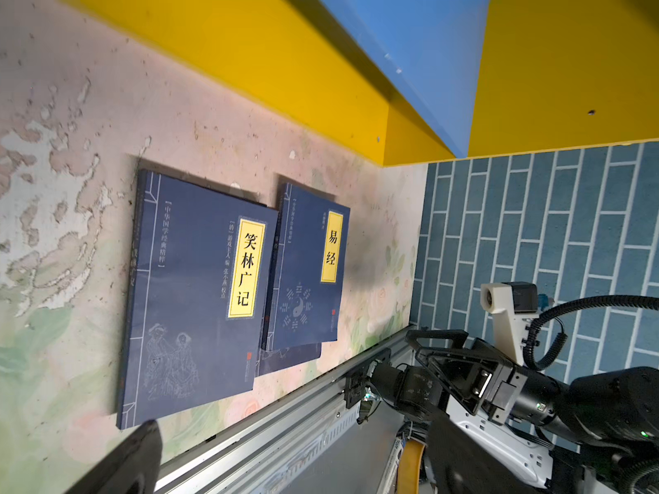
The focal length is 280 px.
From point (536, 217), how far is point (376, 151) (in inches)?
18.10

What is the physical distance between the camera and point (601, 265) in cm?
66.3

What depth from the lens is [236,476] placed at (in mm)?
306

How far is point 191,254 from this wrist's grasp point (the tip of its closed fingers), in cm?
17.8

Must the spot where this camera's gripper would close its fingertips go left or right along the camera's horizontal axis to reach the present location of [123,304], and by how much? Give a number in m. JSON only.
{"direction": "left", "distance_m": 0.150}

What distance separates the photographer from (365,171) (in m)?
0.51

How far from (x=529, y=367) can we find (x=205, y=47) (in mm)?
441

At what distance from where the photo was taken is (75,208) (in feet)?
0.56

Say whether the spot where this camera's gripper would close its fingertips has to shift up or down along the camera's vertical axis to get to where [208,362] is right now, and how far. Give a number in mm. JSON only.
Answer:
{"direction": "down", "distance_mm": 44}

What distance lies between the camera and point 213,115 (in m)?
0.25

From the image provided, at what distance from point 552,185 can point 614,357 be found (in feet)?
1.18

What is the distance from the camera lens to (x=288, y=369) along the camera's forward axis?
37.5 centimetres

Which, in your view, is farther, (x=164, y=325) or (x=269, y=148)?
(x=269, y=148)

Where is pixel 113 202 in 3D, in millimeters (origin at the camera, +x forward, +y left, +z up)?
(189, 161, 31)

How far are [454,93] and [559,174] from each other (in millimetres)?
488

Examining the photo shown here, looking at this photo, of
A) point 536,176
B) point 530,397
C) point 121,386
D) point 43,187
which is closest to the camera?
point 43,187

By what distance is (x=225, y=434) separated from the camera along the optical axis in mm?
296

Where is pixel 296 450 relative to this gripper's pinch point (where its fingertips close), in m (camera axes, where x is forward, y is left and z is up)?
(0.314, 0.039, -0.235)

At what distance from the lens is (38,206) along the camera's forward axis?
0.506ft

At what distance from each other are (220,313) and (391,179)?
18.23 inches

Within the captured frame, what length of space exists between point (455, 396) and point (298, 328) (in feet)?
0.63

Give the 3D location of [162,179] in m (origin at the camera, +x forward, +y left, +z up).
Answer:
(0.200, 0.128, 0.048)

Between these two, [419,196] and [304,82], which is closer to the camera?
[304,82]

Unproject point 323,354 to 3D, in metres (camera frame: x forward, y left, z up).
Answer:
(0.445, 0.014, -0.166)

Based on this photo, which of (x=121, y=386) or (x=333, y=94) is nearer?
(x=121, y=386)

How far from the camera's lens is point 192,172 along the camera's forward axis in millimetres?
240

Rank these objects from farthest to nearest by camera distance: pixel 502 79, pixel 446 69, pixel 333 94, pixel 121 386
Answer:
pixel 502 79 > pixel 333 94 > pixel 446 69 > pixel 121 386
